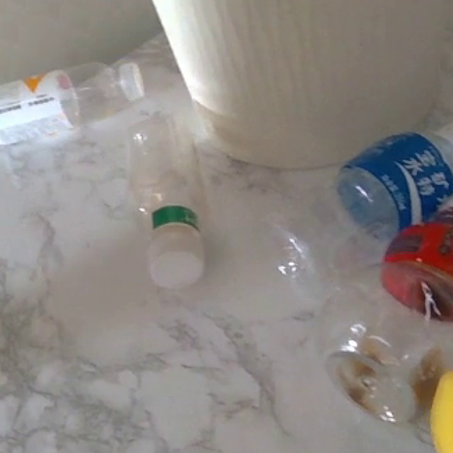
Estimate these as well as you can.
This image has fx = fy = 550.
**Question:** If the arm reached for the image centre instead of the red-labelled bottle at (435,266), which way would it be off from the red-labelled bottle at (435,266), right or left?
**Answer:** left

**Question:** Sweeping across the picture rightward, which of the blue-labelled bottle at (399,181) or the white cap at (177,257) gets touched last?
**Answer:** the blue-labelled bottle

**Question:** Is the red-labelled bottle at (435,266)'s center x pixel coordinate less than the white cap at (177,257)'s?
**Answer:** no

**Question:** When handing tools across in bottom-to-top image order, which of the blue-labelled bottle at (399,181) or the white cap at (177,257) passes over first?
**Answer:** the white cap

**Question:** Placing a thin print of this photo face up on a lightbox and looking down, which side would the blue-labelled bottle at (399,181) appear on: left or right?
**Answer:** right

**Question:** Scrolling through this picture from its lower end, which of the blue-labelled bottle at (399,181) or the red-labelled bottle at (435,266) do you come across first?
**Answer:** the red-labelled bottle

